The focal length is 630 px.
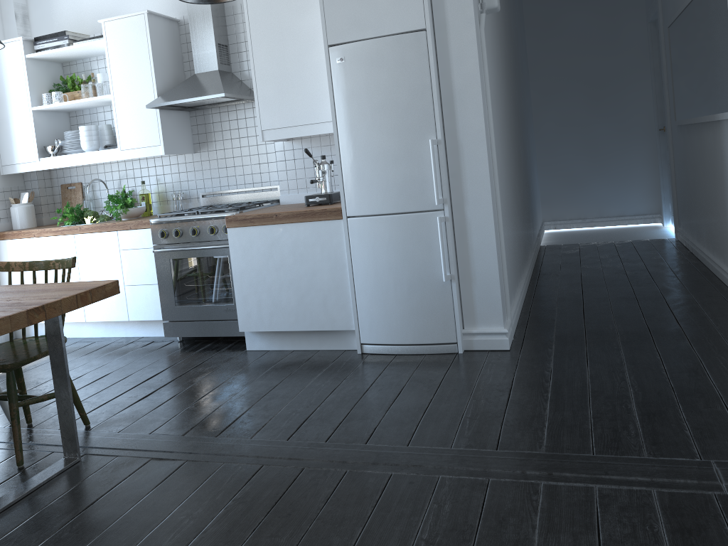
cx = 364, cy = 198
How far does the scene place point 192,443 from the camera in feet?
8.82

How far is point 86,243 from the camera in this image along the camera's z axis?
4.69 m

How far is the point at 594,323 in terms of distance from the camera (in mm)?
3800

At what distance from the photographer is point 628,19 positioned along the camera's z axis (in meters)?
7.52

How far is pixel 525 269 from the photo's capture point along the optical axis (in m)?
5.07

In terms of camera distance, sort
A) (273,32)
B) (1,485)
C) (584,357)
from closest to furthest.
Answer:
(1,485), (584,357), (273,32)

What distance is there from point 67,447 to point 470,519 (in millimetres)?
1747

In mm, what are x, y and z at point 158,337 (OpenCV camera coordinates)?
(-1520, 1026, 4623)

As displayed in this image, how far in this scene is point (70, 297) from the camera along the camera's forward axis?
2.55 meters

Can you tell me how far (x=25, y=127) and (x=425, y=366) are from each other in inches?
145

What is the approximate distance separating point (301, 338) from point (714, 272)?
3.16 meters

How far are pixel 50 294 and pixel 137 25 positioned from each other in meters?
2.53

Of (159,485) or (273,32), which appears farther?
(273,32)

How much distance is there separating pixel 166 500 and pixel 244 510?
0.33 meters

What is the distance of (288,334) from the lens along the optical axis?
3.93 m

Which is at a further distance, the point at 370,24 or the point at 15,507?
the point at 370,24

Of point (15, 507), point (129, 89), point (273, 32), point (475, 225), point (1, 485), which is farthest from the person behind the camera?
point (129, 89)

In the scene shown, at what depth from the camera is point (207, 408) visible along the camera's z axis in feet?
10.1

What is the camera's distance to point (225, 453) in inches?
101

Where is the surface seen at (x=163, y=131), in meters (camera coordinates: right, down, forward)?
(-1.46, -0.48, 4.56)

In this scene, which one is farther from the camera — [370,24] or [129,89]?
[129,89]

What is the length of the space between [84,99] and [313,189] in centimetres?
189

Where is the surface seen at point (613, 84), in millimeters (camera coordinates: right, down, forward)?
(3048, -1383, 7635)
